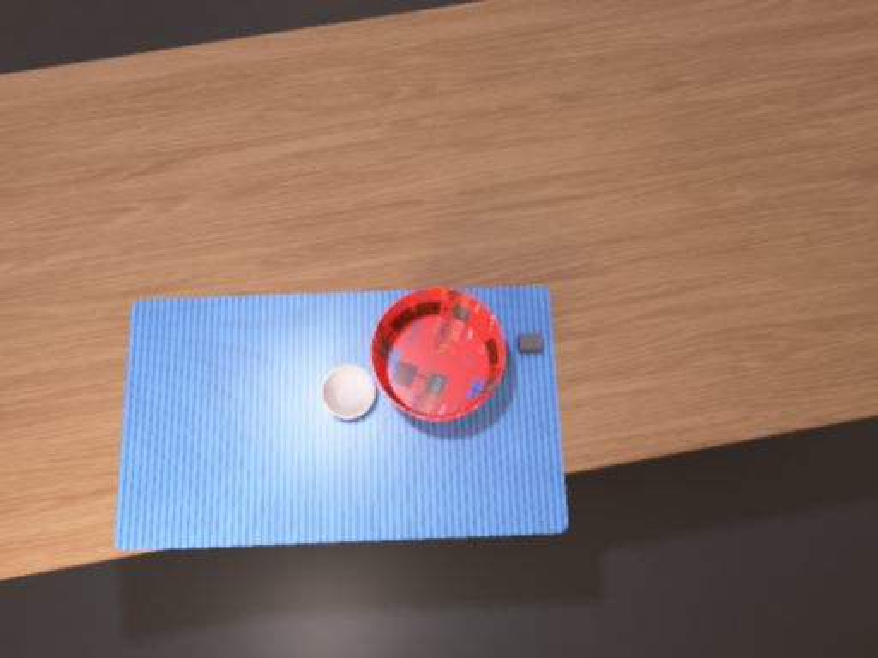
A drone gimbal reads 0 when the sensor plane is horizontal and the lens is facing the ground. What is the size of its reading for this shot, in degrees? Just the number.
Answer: 15
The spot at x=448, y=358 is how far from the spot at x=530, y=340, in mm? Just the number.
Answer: 134
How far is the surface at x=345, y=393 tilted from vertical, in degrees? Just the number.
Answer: 88
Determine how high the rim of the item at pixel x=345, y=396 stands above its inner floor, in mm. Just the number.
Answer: 22
